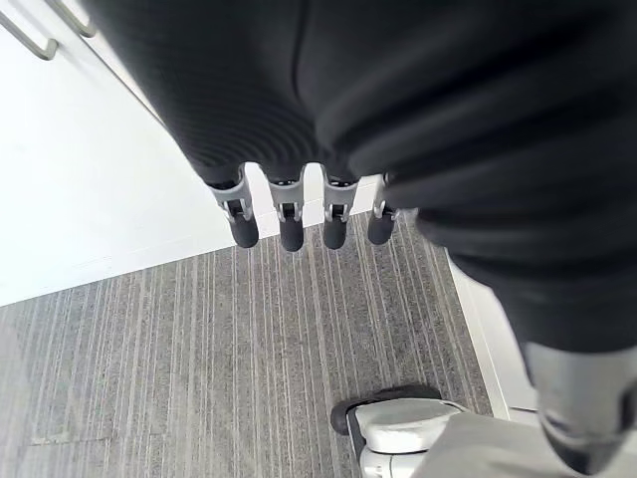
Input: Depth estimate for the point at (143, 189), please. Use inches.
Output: 21.0 inches
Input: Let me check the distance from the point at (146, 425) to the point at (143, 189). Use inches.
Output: 18.9 inches
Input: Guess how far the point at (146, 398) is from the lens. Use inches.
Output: 25.1 inches
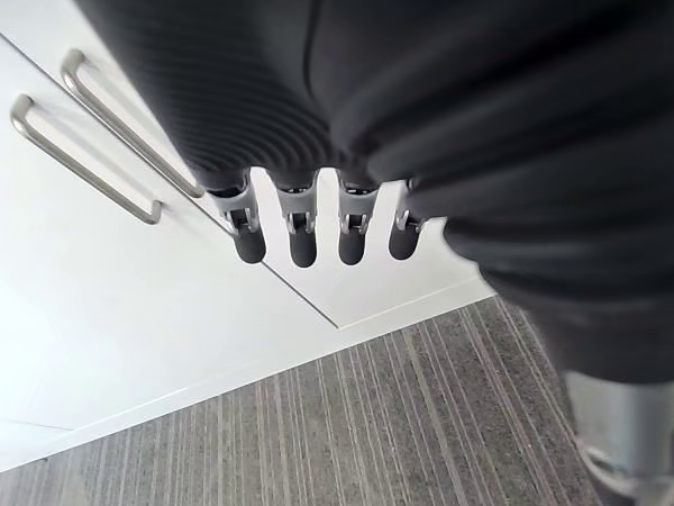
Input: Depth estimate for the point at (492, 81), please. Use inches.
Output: 2.1 inches
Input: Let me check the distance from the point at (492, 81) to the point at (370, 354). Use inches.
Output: 24.2 inches
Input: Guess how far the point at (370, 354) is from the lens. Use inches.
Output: 24.7 inches
